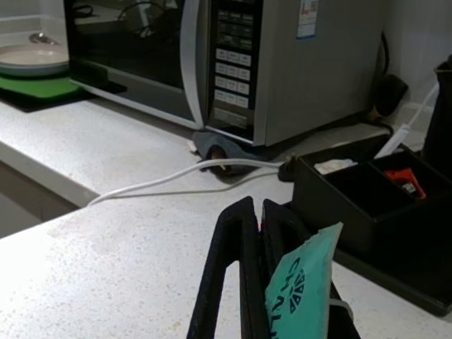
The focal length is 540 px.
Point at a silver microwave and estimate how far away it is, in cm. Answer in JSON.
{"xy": [223, 31], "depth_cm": 75.7}
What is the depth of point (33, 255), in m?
0.591
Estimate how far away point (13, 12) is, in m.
1.603
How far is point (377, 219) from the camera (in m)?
0.553
